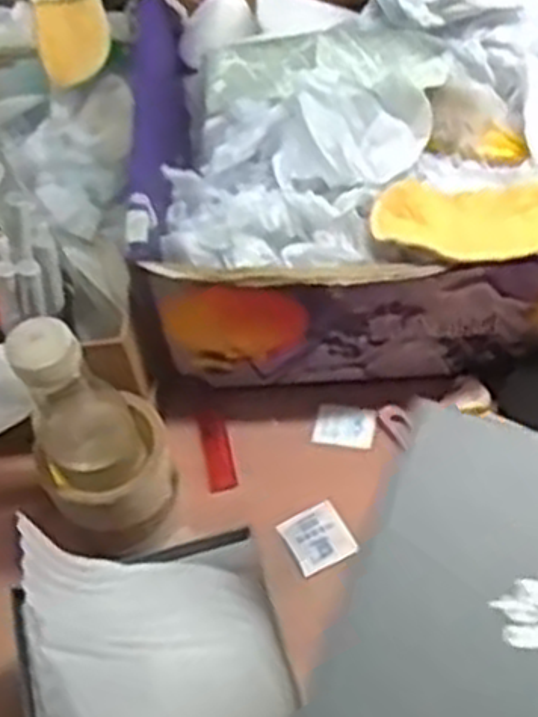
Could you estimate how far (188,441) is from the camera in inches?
32.68

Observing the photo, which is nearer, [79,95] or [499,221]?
[499,221]

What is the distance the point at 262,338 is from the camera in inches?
31.16

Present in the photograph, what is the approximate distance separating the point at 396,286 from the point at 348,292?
0.108 feet

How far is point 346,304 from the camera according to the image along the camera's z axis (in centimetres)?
76.4

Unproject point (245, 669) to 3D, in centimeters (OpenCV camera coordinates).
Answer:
(-1.5, 18.4, 63.5)

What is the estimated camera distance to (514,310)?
30.64 inches

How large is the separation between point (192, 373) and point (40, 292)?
0.130 metres

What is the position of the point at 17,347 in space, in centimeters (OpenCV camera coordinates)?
(-14.3, -0.3, 66.9)

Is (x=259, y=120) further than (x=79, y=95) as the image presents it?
No

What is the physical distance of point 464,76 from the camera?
32.35 inches

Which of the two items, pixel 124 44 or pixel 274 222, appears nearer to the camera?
pixel 274 222

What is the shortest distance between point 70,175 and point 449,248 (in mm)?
296

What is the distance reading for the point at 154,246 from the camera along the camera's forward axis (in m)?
0.781

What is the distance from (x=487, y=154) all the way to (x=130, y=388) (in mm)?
303

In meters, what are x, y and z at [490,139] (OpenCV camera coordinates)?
(0.160, -0.154, 0.804)

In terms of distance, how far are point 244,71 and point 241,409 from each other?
0.794ft

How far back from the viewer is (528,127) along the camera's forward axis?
810 millimetres

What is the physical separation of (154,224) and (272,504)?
0.689ft

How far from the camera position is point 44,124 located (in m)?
0.911

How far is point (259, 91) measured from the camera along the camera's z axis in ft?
2.764
